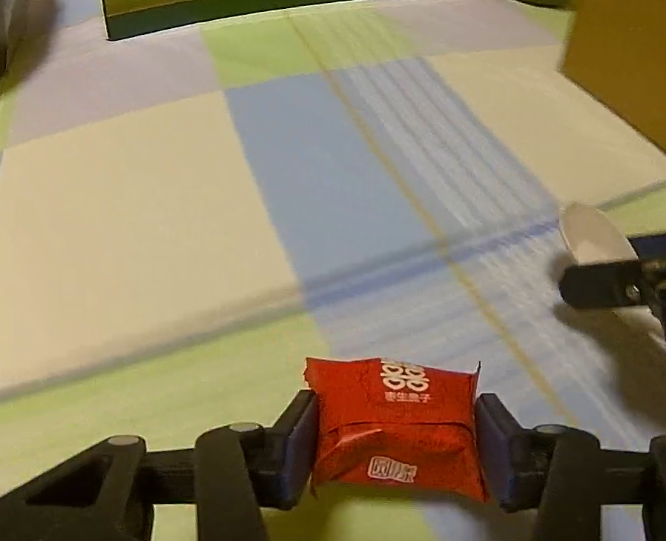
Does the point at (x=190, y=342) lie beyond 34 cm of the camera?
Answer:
No.
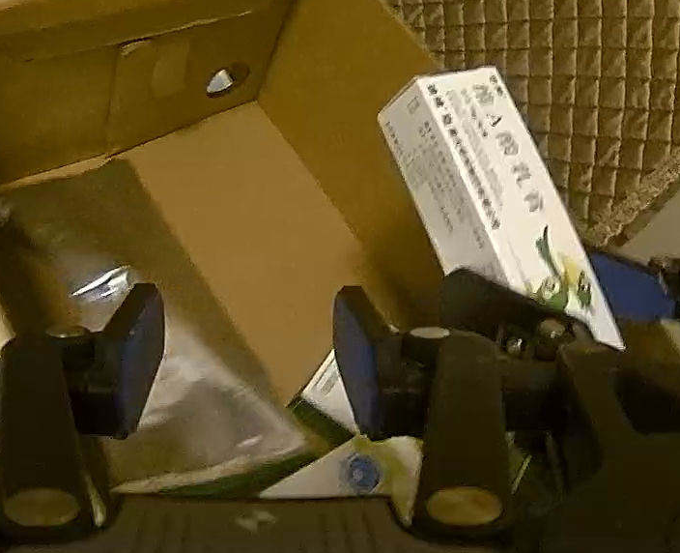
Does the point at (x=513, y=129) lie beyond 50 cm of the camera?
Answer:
No.
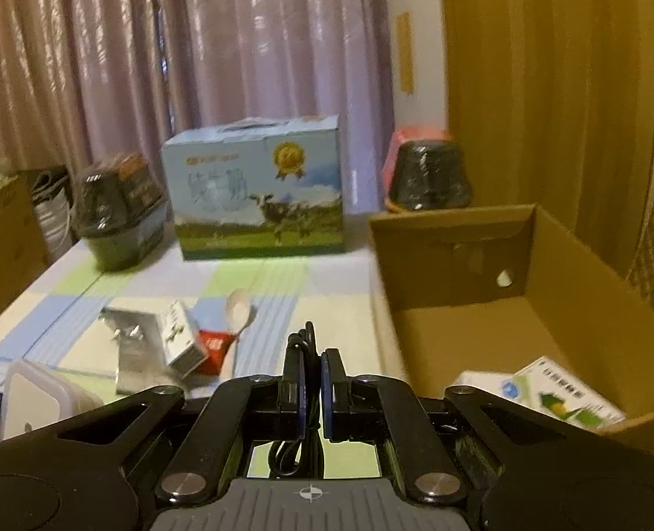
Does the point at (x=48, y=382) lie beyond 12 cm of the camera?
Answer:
Yes.
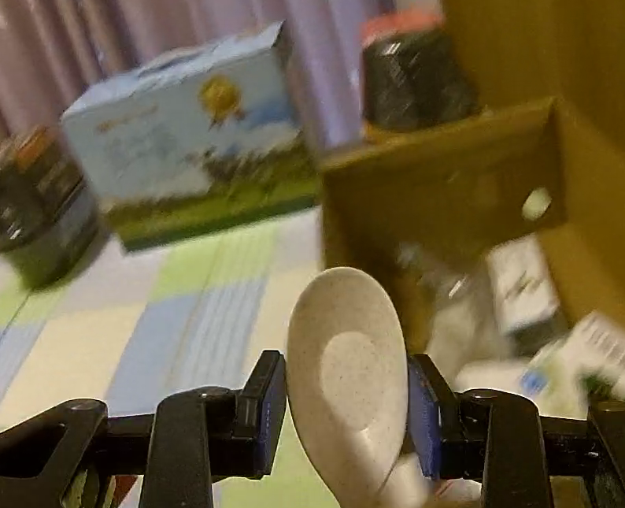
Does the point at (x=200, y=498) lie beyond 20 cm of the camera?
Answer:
No.
